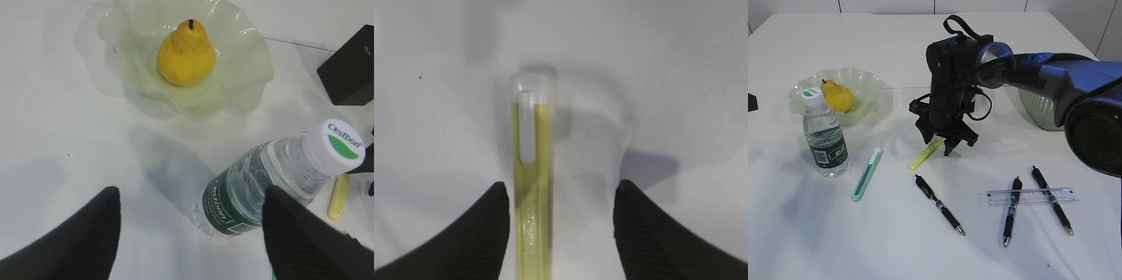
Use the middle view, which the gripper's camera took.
**Question:** Need to know: does aligning with the yellow pen at <531, 192> require a leftward move of the jaws?
**Answer:** Yes

